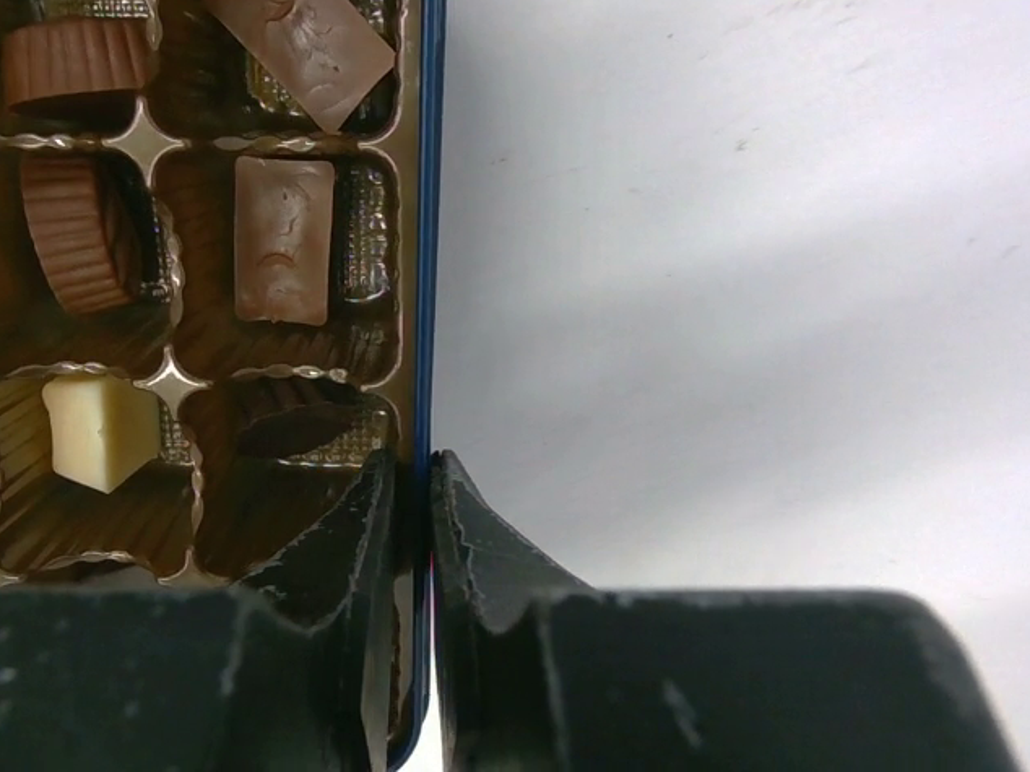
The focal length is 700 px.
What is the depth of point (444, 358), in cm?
18.7
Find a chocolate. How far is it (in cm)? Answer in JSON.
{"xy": [283, 234], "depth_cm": 15.1}
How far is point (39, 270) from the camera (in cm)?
15.9
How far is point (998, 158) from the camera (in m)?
0.18
